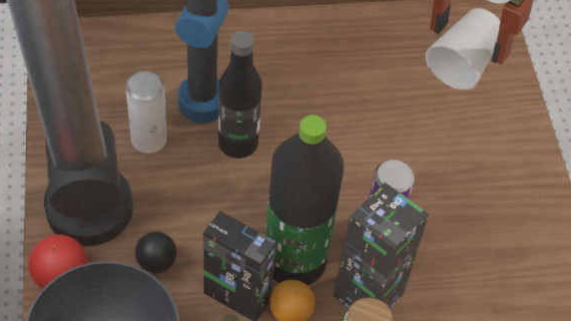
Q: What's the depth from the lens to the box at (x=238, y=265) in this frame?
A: Roughly 1.34 metres.
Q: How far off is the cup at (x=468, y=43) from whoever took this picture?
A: 1.34 metres from the camera.
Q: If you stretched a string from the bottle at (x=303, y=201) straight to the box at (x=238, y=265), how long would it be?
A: Somewhere around 0.12 metres.
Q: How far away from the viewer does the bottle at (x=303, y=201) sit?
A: Looks like 1.30 metres.
